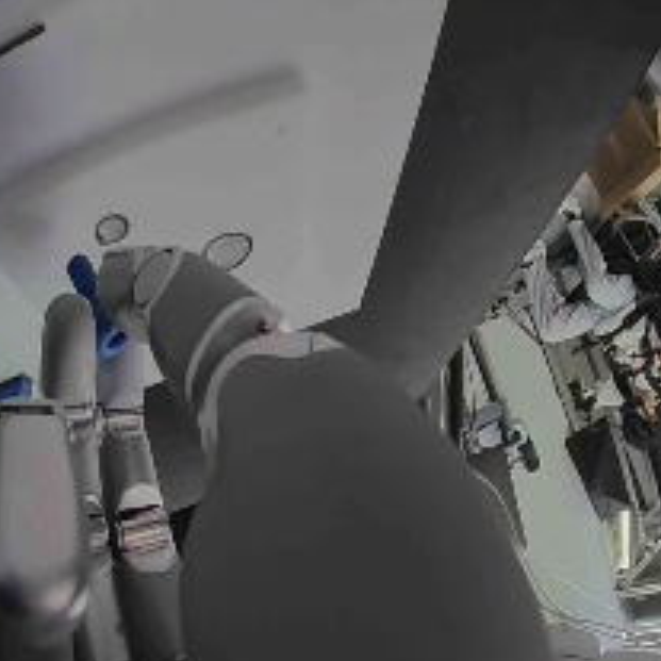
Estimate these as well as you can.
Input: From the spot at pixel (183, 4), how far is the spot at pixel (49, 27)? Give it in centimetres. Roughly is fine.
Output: Somewhere around 4 centimetres.
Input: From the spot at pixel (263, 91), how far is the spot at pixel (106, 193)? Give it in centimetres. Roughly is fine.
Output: Somewhere around 5 centimetres.
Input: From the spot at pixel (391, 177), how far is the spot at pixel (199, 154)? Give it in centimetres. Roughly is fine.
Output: Somewhere around 9 centimetres.
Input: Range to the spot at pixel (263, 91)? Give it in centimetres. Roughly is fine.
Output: Estimated at 13 centimetres.
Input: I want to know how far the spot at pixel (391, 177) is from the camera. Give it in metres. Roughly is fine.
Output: Around 0.19 metres.
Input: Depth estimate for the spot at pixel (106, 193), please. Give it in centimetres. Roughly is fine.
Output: Its depth is about 12 centimetres.
